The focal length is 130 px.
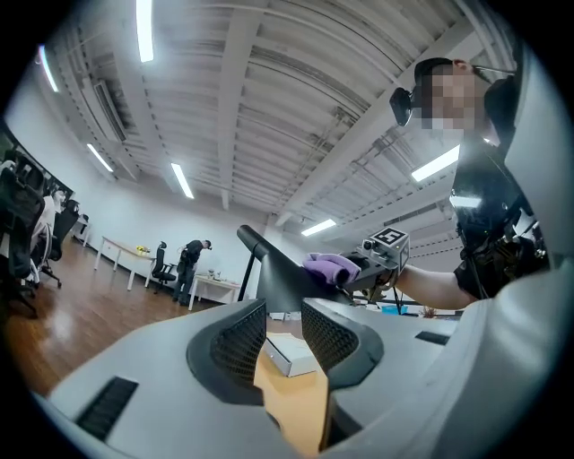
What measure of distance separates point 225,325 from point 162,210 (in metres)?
4.395

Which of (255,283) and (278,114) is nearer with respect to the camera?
(278,114)

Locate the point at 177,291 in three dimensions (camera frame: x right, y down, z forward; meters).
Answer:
(-2.314, 1.370, 2.286)

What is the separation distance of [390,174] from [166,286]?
17.499 feet

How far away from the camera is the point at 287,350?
1.465ft

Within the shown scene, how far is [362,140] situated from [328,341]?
180.1 centimetres

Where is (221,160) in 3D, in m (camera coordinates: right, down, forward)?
(-1.057, -1.123, 2.008)

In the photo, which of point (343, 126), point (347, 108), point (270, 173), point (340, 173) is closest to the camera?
point (347, 108)

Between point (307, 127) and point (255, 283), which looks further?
point (255, 283)

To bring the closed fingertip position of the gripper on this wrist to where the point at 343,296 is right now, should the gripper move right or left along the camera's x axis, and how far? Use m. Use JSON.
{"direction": "right", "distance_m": 0.075}

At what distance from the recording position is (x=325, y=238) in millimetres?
4414

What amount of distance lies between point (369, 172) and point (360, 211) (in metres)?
1.247

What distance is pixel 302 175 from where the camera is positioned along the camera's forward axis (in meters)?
2.440

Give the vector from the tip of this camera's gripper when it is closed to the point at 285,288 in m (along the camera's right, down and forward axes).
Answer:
(-0.008, 0.032, 0.071)

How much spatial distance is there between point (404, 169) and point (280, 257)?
263.8cm

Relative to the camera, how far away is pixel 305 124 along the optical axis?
5.049 feet

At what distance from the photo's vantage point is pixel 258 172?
2.584 metres

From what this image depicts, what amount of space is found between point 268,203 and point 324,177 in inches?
70.77

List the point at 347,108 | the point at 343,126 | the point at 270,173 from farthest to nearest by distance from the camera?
the point at 270,173 → the point at 343,126 → the point at 347,108

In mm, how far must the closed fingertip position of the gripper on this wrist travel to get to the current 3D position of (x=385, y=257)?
216

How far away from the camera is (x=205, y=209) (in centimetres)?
345.8

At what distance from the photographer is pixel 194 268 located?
8.418ft

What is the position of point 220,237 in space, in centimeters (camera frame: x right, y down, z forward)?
(-175.8, 24.7, 344.8)

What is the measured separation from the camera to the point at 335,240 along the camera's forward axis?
4831mm

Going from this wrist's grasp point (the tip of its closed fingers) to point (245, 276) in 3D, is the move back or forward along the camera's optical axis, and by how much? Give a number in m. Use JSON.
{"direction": "forward", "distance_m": 0.185}

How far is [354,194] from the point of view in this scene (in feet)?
8.381

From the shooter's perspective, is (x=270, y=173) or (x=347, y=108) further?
(x=270, y=173)
